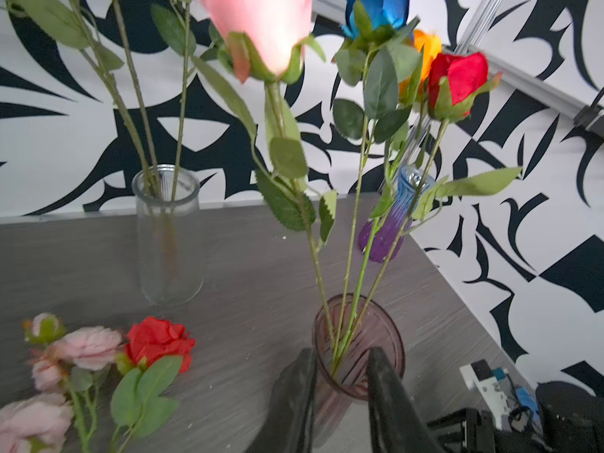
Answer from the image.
Input: Counting pixel columns from the left edge, does the frilly pink bloom located at (x=89, y=345) come after the middle column?
Output: No.
Input: From the camera's view, which way, right or left, would the gripper need to slide to meet the frilly pink bloom located at (x=89, y=345)?
Output: Left.
